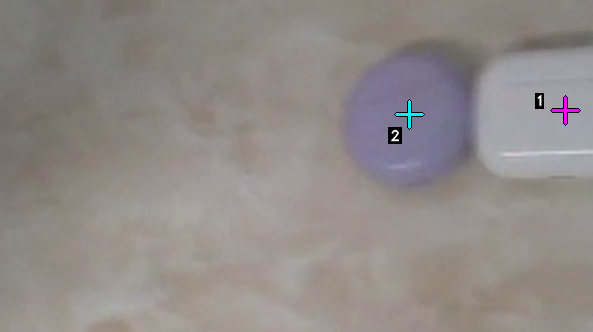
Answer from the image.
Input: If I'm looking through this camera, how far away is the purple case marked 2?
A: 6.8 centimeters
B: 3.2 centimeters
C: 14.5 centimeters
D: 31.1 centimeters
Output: D
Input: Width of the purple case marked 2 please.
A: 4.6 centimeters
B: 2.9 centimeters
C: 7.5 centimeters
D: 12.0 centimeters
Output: A
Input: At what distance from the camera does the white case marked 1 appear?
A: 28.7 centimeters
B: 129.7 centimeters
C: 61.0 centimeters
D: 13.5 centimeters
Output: A
